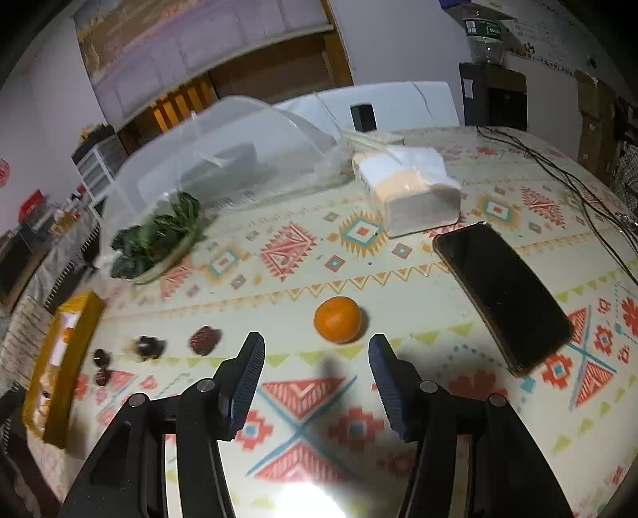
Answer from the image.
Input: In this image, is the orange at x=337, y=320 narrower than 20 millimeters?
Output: nope
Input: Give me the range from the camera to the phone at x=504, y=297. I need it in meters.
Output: 0.157 meters
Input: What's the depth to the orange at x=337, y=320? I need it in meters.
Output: 0.175 meters
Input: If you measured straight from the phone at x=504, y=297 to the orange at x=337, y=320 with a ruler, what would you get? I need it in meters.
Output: 0.142 meters
